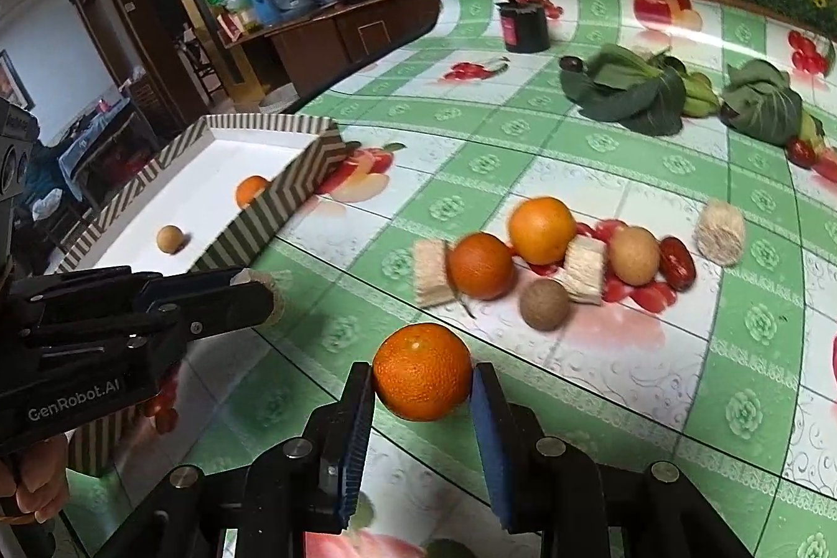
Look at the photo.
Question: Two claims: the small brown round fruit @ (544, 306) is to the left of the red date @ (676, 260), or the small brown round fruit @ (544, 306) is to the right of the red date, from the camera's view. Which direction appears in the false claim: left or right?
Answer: Right.

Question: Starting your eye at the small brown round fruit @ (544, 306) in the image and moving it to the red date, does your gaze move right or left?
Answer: Right.

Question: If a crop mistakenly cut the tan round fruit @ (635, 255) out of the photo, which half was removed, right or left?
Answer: Right.

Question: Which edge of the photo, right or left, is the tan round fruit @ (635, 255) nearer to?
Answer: Right.

